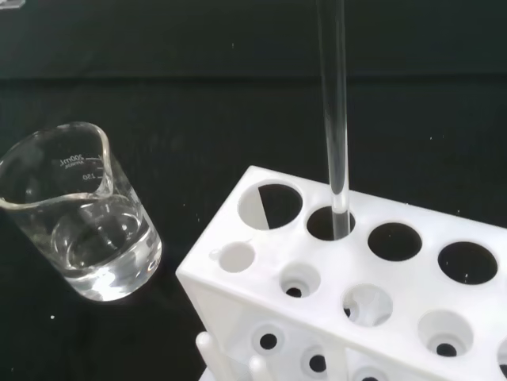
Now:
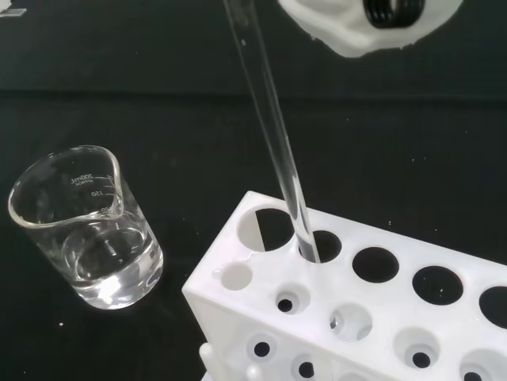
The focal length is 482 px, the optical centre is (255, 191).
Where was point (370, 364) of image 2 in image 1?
[391, 353]
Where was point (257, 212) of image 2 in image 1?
[260, 188]
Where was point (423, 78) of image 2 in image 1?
[440, 53]
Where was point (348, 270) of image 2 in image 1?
[363, 248]
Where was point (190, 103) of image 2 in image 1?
[192, 87]
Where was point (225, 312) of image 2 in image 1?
[224, 297]
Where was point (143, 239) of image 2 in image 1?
[138, 224]
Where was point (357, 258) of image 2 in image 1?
[373, 235]
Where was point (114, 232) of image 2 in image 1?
[108, 218]
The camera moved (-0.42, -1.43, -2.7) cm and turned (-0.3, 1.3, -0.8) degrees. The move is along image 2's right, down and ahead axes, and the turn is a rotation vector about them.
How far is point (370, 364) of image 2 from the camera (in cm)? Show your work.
Same point in image 1: (391, 353)
Lens distortion: small
With the camera's turn undone = (391, 353) rotated by (0.3, -1.3, 0.8) degrees = (377, 351)
Parallax in y = 351 − 364 = -13 px
Pixels from centre = 351 − 191 = 160 px
Depth = (focal length × move down − pixels from centre × move ahead) / parallax = (482 × (-1.43) − 160 × (-2.7)) / (-13) = (-689.26 − (-432)) / (-13) = -257.26 / (-13) = 19.8 cm
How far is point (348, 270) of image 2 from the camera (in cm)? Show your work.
Same point in image 1: (363, 248)
Lens distortion: small
With the camera's turn undone = (363, 248) rotated by (0.3, -1.3, 0.8) degrees = (351, 247)
Parallax in y = 247 − 270 = -23 px
Pixels from centre = 247 − 191 = 56 px
Depth = (focal length × move down − pixels from centre × move ahead) / parallax = (482 × (-1.43) − 56 × (-2.7)) / (-23) = (-689.26 − (-151.2)) / (-23) = -538.06 / (-23) = 23.4 cm
